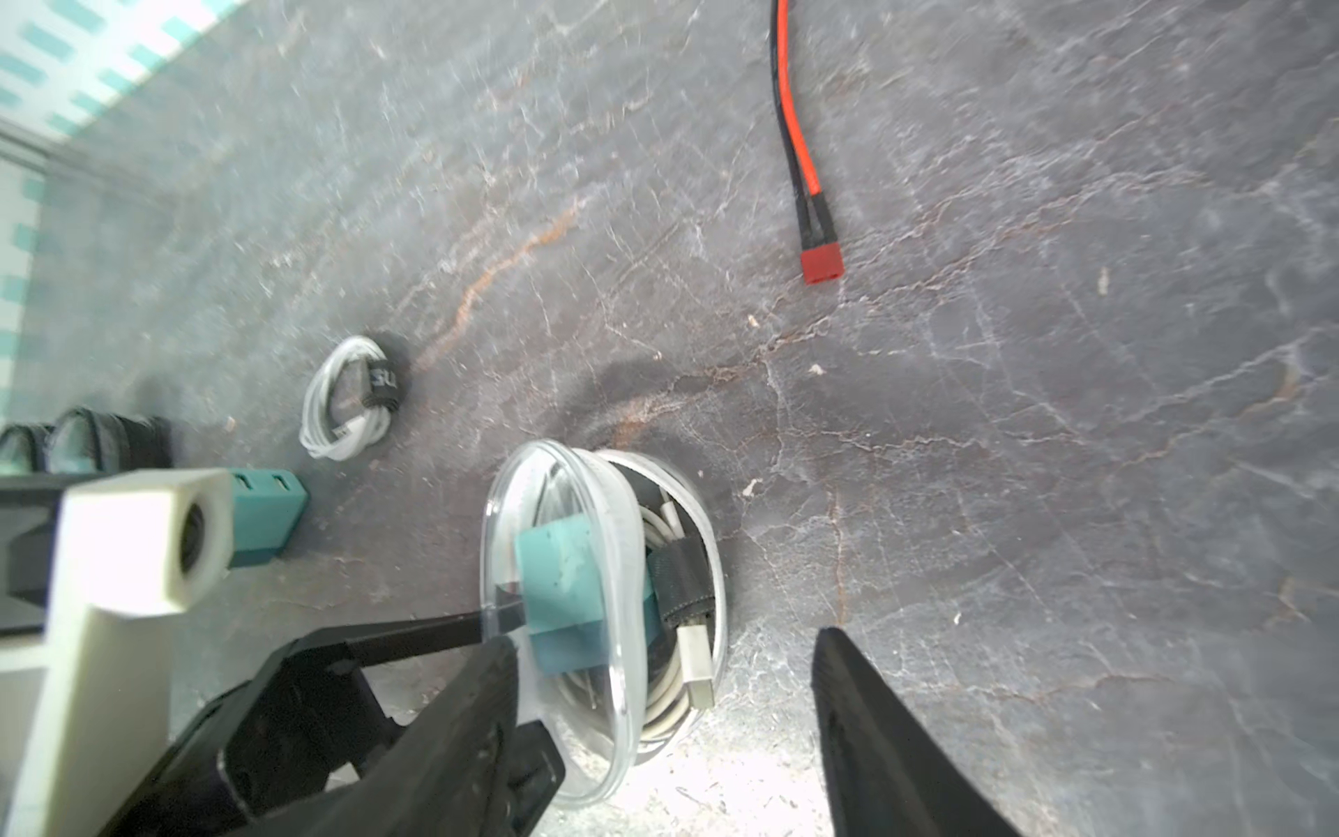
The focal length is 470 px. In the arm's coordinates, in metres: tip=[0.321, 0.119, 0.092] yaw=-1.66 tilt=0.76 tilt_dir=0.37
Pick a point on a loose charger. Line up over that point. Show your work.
Loose charger: pixel (265, 519)
Where the gripper would land: (748, 601)
Gap right in the image ≈ -0.257 m
Gap up in the image ≈ 0.022 m
Image right, in the arm's axes = (cos(yaw), sin(yaw)) = (cos(-1.66), sin(-1.66)) = (-0.089, -0.996)
Image up, in the arm's axes = (-sin(yaw), cos(yaw)) = (0.996, -0.089)
Move = gap right · image right + gap up · image up = -0.257 · (-0.089, -0.996) + 0.022 · (0.996, -0.089) = (0.045, 0.254) m
Goal = tip + move = (0.321, 0.119) + (0.045, 0.254) = (0.366, 0.373) m
Distance to move = √(0.045² + 0.254²) = 0.258 m
Lined up before the move (within 0.02 m)? 0.258 ≥ 0.02, so no
